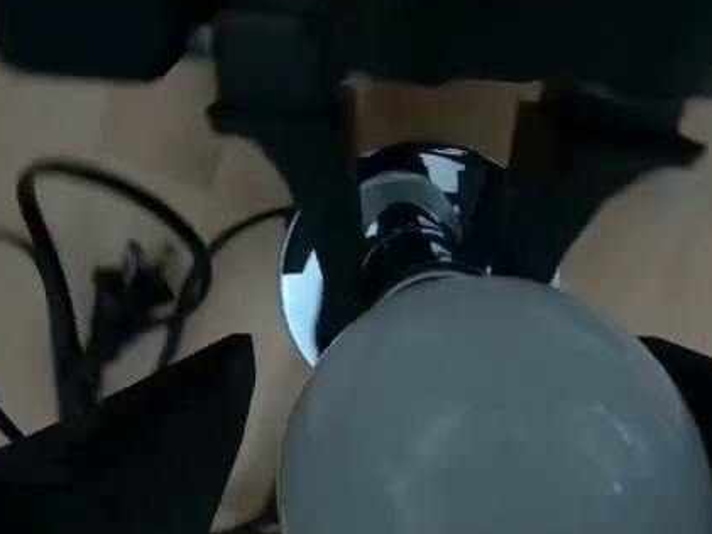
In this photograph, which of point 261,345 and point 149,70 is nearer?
point 149,70

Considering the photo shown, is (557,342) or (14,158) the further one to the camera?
(14,158)

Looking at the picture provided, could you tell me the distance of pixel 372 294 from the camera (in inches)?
6.01

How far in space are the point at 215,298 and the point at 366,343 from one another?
0.147m

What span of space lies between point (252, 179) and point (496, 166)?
8.6 centimetres

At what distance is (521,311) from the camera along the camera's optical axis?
6.8 cm

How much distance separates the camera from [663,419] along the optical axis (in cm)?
6.7

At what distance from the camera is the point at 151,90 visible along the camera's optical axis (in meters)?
0.193

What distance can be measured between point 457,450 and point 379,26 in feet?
0.155

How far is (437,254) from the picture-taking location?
0.531 feet

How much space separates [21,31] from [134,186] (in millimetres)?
103

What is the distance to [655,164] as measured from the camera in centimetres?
11.5

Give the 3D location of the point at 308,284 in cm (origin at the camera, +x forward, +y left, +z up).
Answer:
(19.6, 1.6, -0.6)

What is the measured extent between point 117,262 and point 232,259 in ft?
0.139

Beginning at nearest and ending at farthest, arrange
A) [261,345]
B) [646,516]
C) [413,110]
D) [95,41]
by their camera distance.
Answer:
1. [646,516]
2. [95,41]
3. [413,110]
4. [261,345]

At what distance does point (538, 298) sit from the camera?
70mm

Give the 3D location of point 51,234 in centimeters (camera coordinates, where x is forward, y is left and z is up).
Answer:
(20.5, 11.0, 1.2)

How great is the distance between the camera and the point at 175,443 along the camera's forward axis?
3.12 inches

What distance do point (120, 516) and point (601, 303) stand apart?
0.605 ft

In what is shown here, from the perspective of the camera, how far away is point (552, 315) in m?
0.067

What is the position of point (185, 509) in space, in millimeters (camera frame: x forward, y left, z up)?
(83, 25, -36)

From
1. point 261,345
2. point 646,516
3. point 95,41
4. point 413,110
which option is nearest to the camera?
point 646,516

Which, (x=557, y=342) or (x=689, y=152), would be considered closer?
(x=557, y=342)
